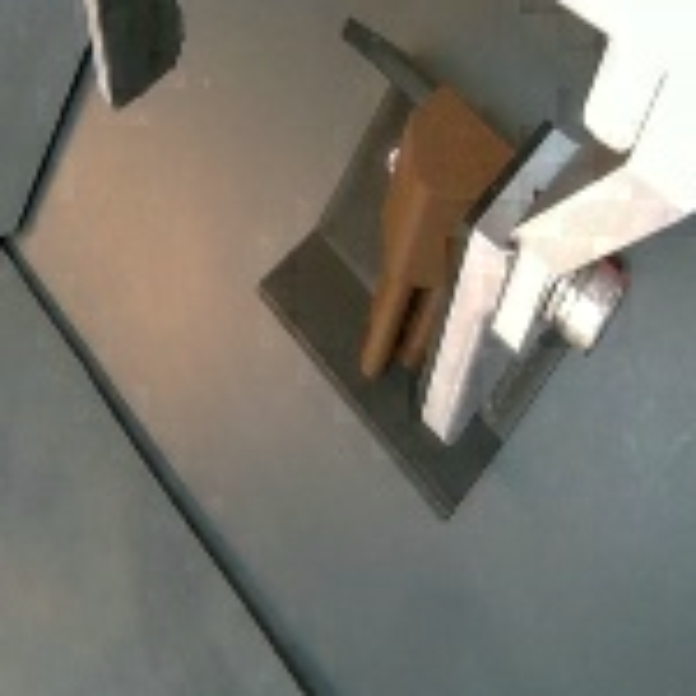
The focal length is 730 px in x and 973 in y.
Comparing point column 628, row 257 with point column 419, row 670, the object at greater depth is point column 419, row 670.
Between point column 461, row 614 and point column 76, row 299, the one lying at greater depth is point column 76, row 299.
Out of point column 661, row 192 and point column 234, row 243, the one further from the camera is point column 234, row 243.
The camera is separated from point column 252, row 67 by 15.0 in.
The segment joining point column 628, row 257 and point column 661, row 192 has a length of 9.0 in.
